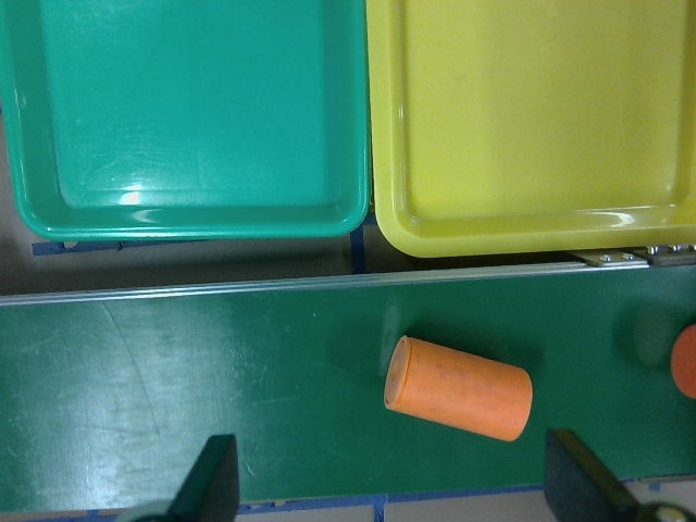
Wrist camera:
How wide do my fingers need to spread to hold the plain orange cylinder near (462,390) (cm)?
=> about 4.6 cm
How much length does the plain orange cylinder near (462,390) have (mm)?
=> about 89 mm
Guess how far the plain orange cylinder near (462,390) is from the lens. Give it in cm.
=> about 30.9 cm
